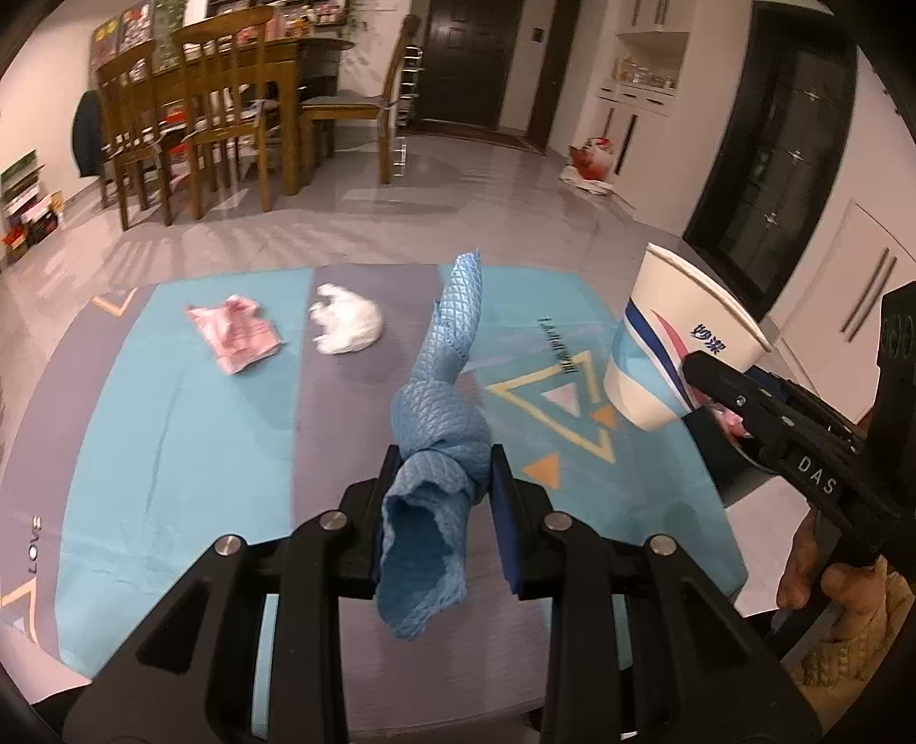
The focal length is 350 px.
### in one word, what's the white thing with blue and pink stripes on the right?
cup

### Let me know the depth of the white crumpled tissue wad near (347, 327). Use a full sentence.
The estimated depth of the white crumpled tissue wad near (347, 327) from the camera is 31.9 centimeters.

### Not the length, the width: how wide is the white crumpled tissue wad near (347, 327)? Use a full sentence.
The width of the white crumpled tissue wad near (347, 327) is 6.7 centimeters.

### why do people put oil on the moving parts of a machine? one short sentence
oil cuts down friction so the parts move smoothly and wear out more slowly.

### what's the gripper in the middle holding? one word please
cloth

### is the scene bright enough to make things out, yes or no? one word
yes

